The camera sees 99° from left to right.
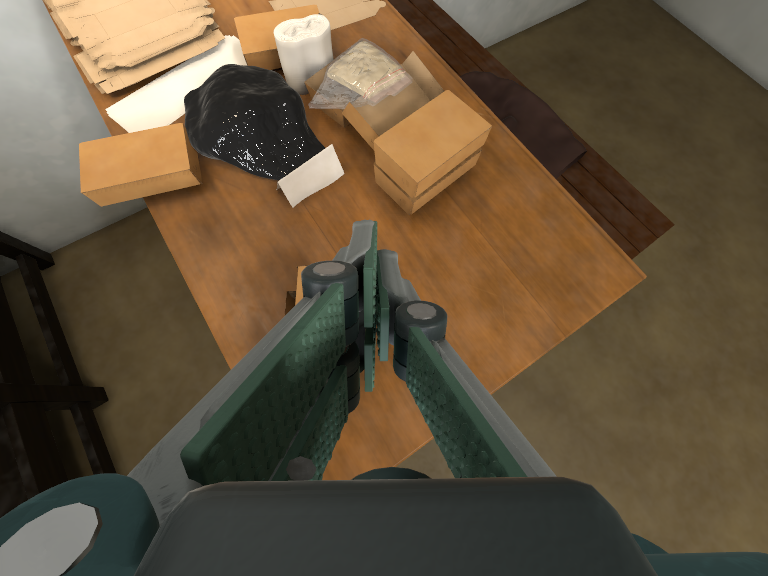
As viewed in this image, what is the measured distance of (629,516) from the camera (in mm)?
1090

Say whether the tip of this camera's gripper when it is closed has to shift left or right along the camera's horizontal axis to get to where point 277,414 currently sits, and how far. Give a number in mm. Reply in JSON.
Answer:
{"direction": "left", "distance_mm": 19}

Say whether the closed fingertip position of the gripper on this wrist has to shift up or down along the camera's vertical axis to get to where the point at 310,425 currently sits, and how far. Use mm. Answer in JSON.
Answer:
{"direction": "down", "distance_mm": 42}

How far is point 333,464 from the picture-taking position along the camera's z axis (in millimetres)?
435

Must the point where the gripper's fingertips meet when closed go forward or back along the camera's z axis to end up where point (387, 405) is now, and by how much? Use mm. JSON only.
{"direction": "forward", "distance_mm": 285}

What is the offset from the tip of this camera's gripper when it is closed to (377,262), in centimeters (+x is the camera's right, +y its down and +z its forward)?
(0.1, -1.2, -0.5)

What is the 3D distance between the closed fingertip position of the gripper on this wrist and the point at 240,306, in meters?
0.386

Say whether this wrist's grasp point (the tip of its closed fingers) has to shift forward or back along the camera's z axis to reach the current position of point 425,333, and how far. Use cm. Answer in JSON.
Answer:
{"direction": "back", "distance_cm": 5.9}

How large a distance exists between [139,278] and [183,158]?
1.004 m

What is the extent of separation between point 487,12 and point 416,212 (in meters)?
1.599

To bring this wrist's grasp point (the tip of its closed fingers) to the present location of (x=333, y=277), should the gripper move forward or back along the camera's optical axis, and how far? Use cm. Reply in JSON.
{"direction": "back", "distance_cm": 6.6}

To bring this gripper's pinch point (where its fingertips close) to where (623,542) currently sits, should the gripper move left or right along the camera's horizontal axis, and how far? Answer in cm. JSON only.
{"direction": "right", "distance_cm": 1.9}

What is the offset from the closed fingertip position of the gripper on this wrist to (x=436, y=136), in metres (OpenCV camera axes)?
(0.082, -0.224, 0.313)

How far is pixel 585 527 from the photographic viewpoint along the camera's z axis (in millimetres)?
21

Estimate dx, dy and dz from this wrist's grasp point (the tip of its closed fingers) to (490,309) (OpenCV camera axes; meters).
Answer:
(0.170, 0.035, 0.335)

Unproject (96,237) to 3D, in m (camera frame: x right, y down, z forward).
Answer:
(-1.157, -0.203, 1.324)

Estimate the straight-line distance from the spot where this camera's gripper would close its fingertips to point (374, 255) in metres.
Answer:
0.040

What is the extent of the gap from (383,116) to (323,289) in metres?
0.566

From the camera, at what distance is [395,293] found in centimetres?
13.9

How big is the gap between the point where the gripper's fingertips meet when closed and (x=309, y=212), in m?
0.414
